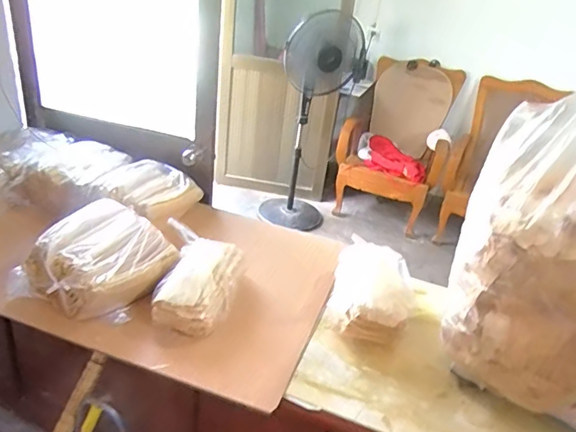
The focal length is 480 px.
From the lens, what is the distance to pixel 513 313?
0.853 metres

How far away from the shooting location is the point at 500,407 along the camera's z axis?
101.1 centimetres

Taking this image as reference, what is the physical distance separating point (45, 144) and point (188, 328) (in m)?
0.946

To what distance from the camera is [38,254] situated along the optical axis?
1.093 metres

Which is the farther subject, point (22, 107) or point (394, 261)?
point (22, 107)

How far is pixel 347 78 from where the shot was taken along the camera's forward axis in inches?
107.04

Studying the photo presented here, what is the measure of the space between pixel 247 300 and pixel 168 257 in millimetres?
222

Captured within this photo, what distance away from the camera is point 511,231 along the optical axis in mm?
846

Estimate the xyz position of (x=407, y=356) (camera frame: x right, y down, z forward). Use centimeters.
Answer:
(27.3, 32.2, 110.2)

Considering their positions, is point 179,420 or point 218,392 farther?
point 179,420

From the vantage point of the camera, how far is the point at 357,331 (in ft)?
3.599

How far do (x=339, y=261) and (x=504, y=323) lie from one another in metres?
0.493

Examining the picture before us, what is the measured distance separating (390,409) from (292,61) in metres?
1.815

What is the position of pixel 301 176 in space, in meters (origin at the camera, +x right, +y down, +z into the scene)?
(0.082, -0.243, 2.974)

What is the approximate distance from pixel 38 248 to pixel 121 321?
257 mm

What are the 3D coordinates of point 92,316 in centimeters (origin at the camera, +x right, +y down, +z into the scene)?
(-43.8, 22.5, 106.6)

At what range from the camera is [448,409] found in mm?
995

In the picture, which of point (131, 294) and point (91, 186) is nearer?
point (131, 294)

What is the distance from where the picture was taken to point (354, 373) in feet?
3.428

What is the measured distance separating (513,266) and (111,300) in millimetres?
825

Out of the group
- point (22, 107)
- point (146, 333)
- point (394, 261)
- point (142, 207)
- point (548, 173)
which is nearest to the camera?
point (548, 173)

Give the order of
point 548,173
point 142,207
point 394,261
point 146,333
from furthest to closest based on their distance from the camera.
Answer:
1. point 142,207
2. point 394,261
3. point 146,333
4. point 548,173

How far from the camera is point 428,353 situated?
1124 mm
